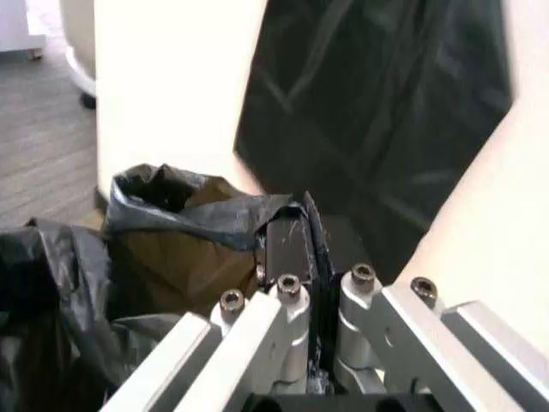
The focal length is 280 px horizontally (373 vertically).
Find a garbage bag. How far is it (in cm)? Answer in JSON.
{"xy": [374, 99], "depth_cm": 32.4}
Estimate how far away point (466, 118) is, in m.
0.285
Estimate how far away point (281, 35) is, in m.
0.363
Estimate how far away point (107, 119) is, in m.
0.675
